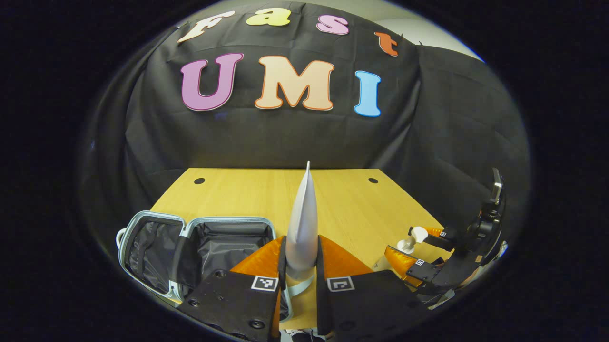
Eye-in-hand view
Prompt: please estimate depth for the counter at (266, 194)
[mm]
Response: Approximately 545 mm.

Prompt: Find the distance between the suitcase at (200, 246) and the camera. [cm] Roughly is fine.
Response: Depth: 28 cm.

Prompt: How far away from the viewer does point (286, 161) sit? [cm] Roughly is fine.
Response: Estimated at 75 cm.

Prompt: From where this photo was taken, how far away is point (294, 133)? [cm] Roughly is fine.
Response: It's about 67 cm away.

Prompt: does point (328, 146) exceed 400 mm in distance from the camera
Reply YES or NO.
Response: YES

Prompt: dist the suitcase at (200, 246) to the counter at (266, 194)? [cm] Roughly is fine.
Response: 32 cm

